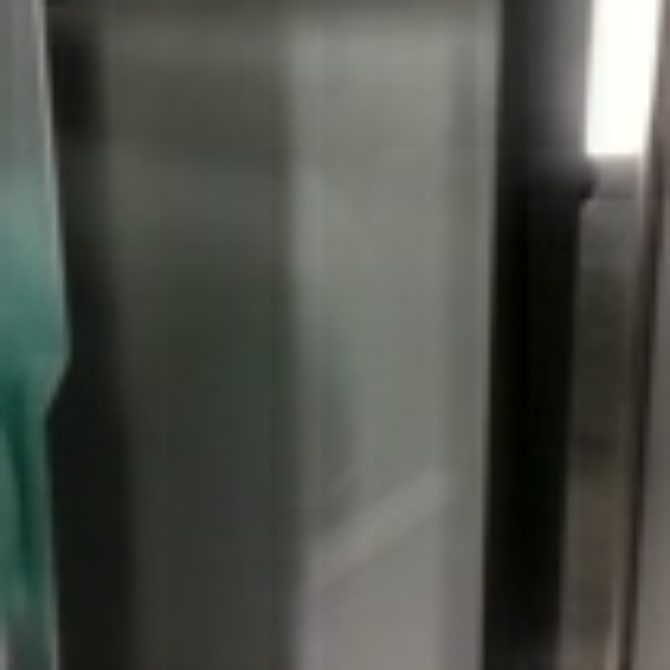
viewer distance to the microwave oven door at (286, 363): 26.4 cm
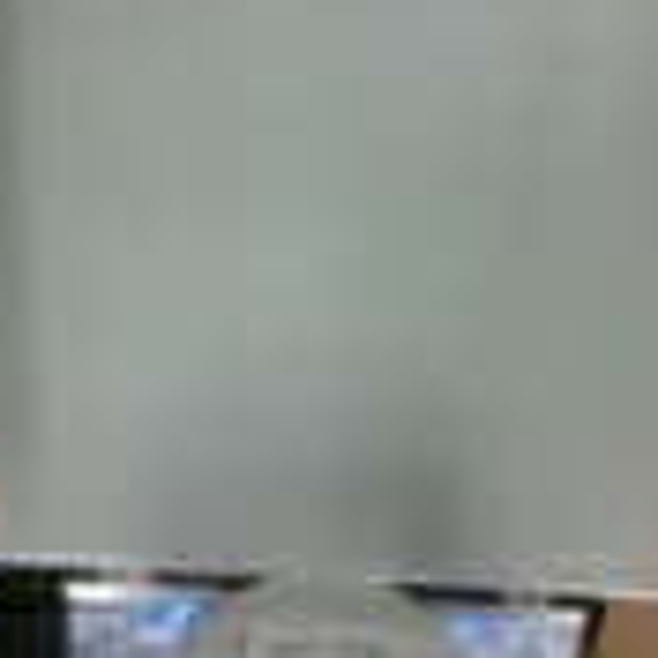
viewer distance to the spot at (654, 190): 33.9 cm
